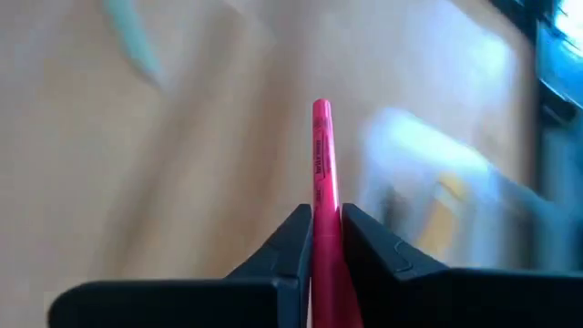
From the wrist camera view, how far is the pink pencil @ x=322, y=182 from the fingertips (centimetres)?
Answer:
Looks like 1.3 centimetres.
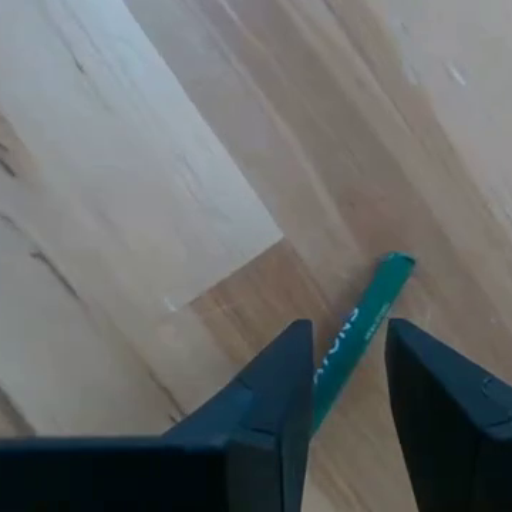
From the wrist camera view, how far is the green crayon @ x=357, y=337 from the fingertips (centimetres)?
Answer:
Looks like 1.8 centimetres.
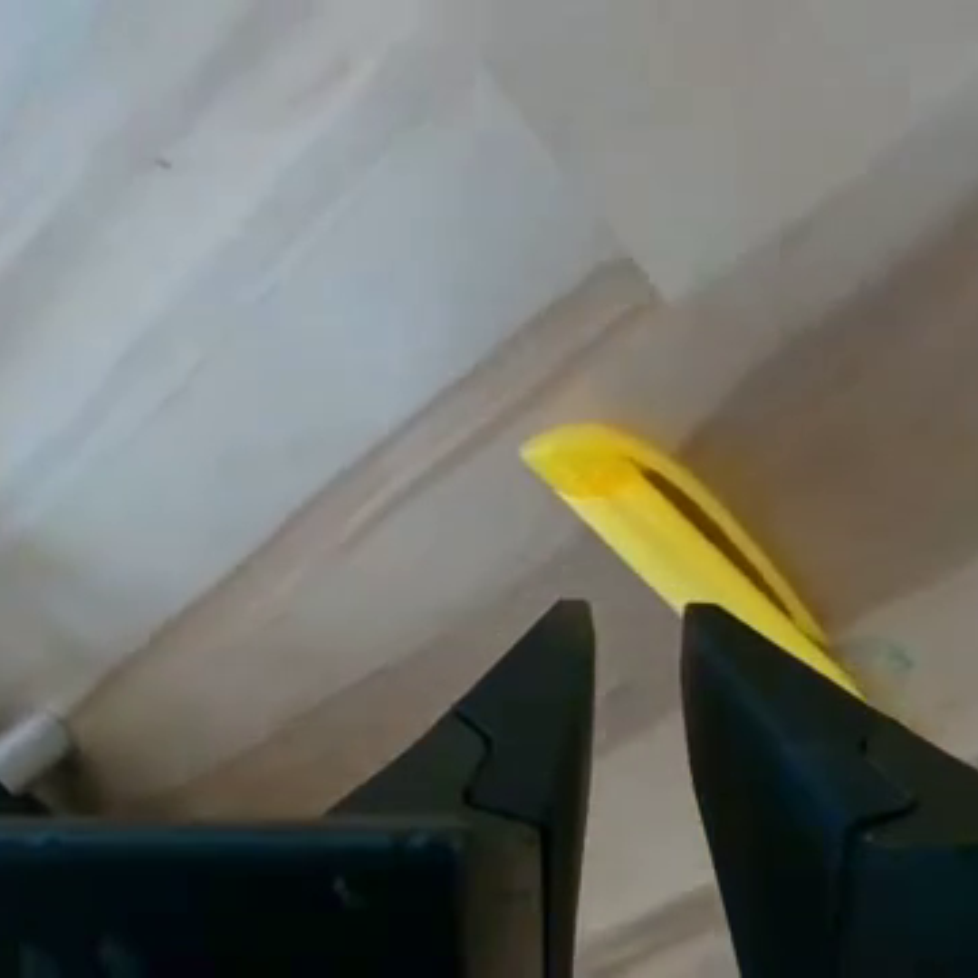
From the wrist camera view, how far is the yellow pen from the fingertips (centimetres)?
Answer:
Looks like 2.7 centimetres.
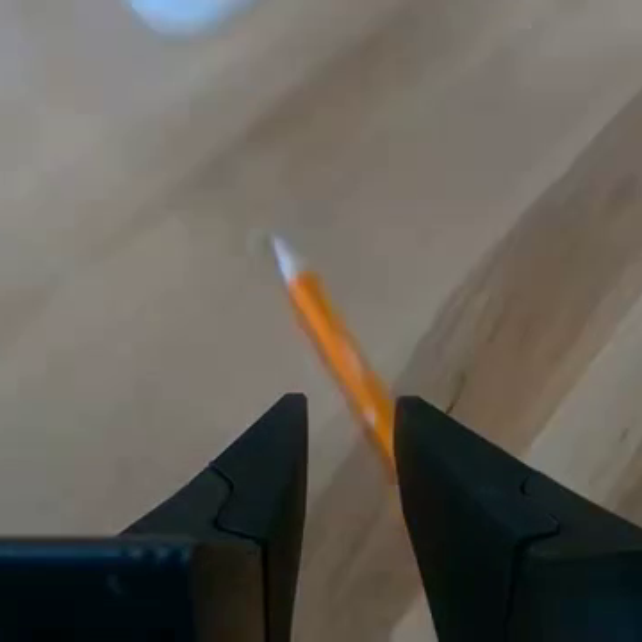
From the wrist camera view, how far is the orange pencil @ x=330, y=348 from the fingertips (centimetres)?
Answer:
Looks like 3.8 centimetres.
